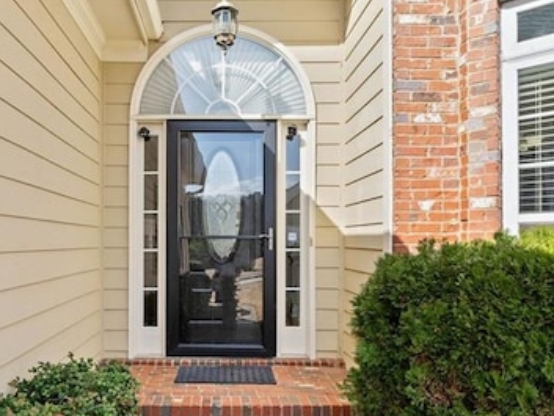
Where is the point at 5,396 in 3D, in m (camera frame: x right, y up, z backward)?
(-1.22, -0.84, -1.90)

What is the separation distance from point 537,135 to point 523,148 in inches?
3.9

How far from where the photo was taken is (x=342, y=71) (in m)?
4.25

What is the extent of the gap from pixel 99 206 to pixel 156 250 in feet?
2.04

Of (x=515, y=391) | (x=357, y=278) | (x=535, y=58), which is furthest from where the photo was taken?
(x=357, y=278)

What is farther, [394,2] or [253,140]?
[253,140]

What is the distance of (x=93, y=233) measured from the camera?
3686 mm

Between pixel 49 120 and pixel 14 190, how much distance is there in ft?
2.27

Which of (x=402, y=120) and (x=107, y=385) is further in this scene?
(x=402, y=120)

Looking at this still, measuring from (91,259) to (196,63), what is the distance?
1942 mm

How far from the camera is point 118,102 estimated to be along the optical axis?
13.3ft

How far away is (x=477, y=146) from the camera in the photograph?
3.17m

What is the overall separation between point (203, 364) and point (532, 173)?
9.03ft

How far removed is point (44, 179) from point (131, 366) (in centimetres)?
192

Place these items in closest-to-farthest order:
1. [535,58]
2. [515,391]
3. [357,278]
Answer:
[515,391] → [535,58] → [357,278]

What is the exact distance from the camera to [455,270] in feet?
7.98

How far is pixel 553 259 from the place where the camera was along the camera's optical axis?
7.87 feet

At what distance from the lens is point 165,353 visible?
3.93 m

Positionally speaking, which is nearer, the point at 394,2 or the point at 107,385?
the point at 107,385

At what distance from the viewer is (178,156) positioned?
13.4ft

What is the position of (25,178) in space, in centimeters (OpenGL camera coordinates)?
(-132, 16, -232)

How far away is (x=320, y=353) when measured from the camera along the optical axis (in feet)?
13.3

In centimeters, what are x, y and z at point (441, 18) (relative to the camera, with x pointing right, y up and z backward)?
(107, 125, -336)
